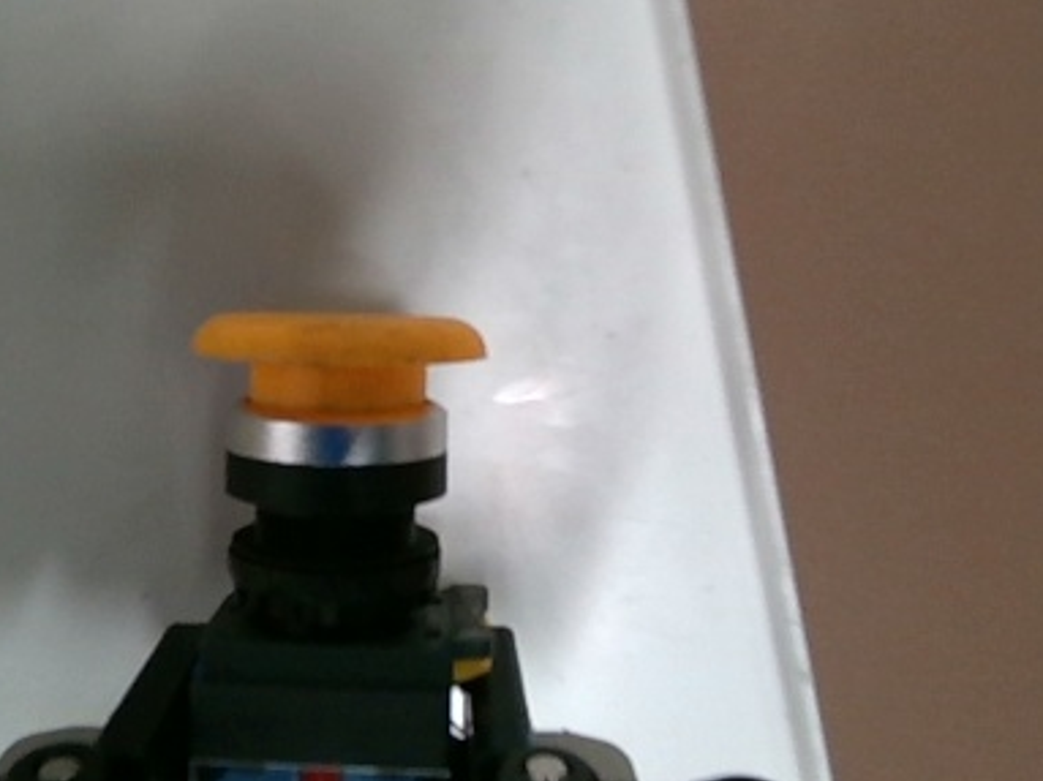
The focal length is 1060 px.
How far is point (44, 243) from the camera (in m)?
0.18
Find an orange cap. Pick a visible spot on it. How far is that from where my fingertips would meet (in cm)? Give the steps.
Where the fingertips would meet: at (343, 689), depth ≈ 16.4 cm
Orange cap: at (347, 368), depth ≈ 14.3 cm
Ahead = object depth − fingertip depth = 14.3 − 16.4 = -2.1 cm
Right of the fingertips ≈ 0.2 cm
Down from the fingertips ≈ -5.1 cm
Total distance = √(ahead² + right² + down²) = √((-2.1)² + 0.2² + (-5.1)²) = 5.5 cm
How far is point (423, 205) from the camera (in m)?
0.18
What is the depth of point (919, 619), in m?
0.20
